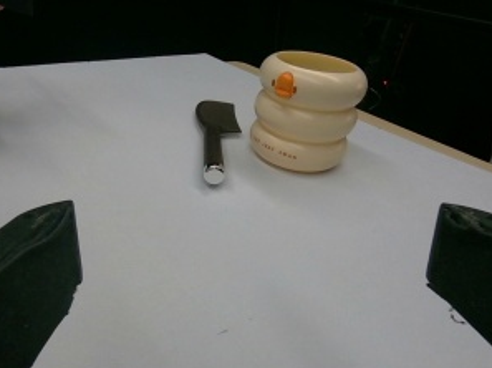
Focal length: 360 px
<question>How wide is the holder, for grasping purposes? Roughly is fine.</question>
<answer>9cm</answer>
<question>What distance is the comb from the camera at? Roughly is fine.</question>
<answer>37cm</answer>
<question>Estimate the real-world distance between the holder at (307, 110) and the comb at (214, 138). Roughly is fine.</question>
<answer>10cm</answer>
